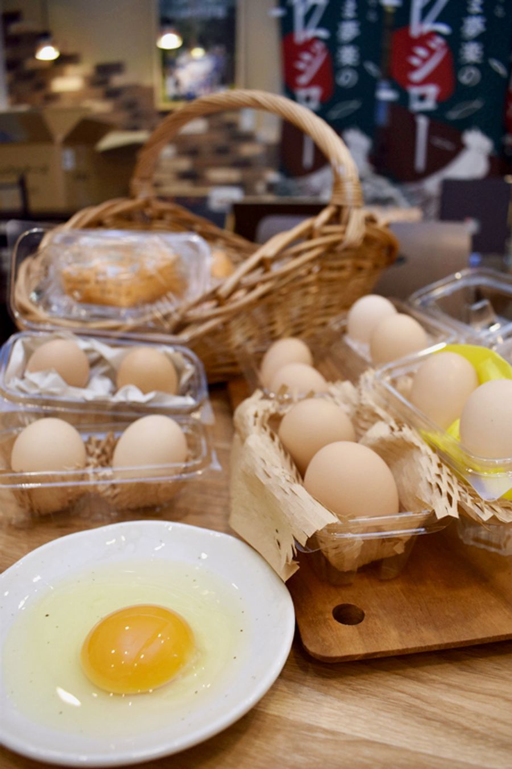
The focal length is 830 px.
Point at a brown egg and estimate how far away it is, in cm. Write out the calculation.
Location: (352, 481)
Edge pixels: (310, 462), (398, 503)
Size in the image = sqrt((398 - 310)^2 + (503 - 462)^2) = 97 px
True size ≈ 4.6 cm
Depth = focal length * true size / size in the image = 830 * 4.6 / 97 = 39.4 cm
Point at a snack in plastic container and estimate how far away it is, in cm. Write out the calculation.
Location: (115, 274)
Edge pixels: (11, 276), (210, 273)
Size in the image = sqrt((210 - 11)^2 + (276 - 273)^2) = 199 px
True size ≈ 14.5 cm
Depth = focal length * true size / size in the image = 830 * 14.5 / 199 = 60.5 cm
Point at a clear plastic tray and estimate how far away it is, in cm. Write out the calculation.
Location: (332, 350)
Edge pixels: (241, 367), (450, 328)
Size in the image = sqrt((450 - 241)^2 + (367 - 328)^2) = 213 px
True size ≈ 14.5 cm
Depth = focal length * true size / size in the image = 830 * 14.5 / 213 = 56.5 cm
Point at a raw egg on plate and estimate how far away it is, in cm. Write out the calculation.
Location: (137, 649)
Edge pixels: (83, 667), (190, 632)
Size in the image = sqrt((190 - 83)^2 + (667 - 632)^2) = 113 px
True size ≈ 4.7 cm
Depth = focal length * true size / size in the image = 830 * 4.7 / 113 = 34.5 cm
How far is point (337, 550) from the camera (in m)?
0.379
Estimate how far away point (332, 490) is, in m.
0.389
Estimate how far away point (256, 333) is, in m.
0.590
